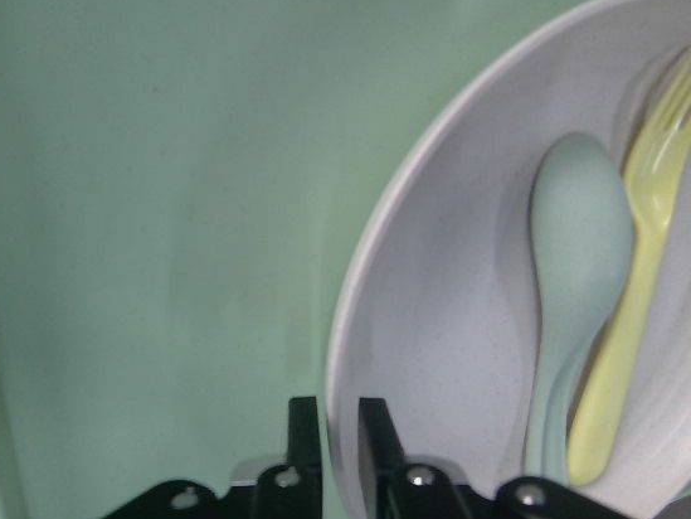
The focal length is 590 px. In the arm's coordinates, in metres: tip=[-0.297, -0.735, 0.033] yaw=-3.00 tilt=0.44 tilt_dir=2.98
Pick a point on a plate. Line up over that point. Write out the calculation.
Plate: pixel (437, 319)
Where the gripper would land: (333, 427)
Error right in the image ≈ 0.044 m
Error up in the image ≈ 0.019 m
Image right, in the arm's axes = (cos(yaw), sin(yaw)) = (cos(-3.00), sin(-3.00)) = (-0.990, -0.141)
Image up, in the arm's axes = (-sin(yaw), cos(yaw)) = (0.141, -0.990)
Move = error right * image right + error up * image up = 0.044 * (-0.990, -0.141) + 0.019 * (0.141, -0.990) = (-0.041, -0.025) m
Target = tip + move = (-0.297, -0.735) + (-0.041, -0.025) = (-0.338, -0.760) m
Distance to move = sqrt((-0.041)^2 + (-0.025)^2) = 0.048 m
Lined up to begin with (within 0.02 m)? 0.048 >= 0.02, so no
